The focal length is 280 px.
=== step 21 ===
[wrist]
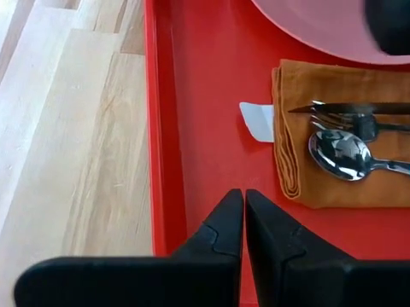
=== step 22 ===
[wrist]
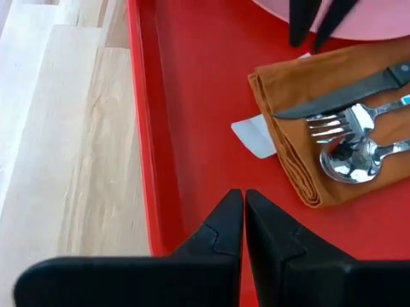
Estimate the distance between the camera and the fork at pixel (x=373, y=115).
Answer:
Approx. 8.9 inches
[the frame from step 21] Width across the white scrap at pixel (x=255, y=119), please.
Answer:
Approx. 1.0 inches
